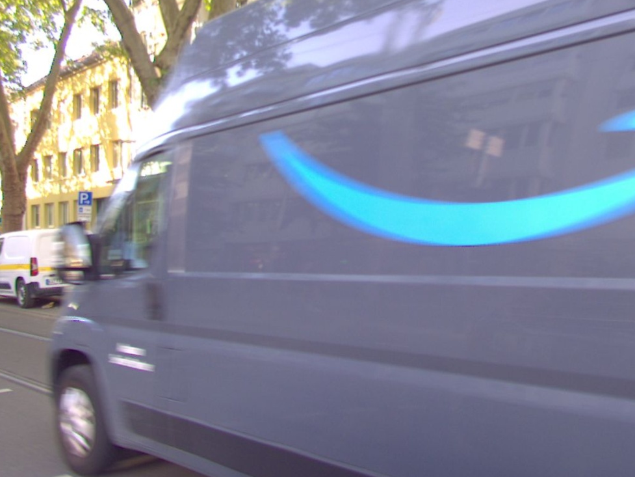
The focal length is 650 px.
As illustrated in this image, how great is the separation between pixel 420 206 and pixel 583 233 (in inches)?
23.7

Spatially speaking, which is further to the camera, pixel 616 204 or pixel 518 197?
pixel 518 197

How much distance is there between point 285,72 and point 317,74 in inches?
9.2

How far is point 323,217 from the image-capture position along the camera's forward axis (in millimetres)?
2593

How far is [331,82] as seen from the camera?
2.57 meters

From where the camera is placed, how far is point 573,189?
1.77 meters

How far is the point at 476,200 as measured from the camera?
6.68 feet

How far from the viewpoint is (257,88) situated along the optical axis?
293 cm

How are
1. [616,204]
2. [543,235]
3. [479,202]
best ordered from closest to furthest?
1. [616,204]
2. [543,235]
3. [479,202]

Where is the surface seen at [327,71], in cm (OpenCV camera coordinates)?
(4, -66, 265)

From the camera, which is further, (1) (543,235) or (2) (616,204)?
(1) (543,235)

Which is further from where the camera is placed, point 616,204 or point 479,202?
point 479,202

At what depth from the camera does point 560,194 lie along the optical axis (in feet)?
5.91

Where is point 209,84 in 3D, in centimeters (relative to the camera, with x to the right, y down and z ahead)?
(-54, -75, 329)

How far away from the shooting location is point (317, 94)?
264 cm

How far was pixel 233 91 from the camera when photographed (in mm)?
3082

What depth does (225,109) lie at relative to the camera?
10.2 ft

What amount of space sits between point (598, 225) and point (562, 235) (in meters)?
0.12

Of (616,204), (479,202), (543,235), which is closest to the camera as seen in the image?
(616,204)

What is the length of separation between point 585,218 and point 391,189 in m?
0.73

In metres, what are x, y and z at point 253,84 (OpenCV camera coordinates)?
(-0.29, -0.69, 3.02)

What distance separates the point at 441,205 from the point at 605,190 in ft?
1.84

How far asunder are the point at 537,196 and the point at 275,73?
4.66 ft
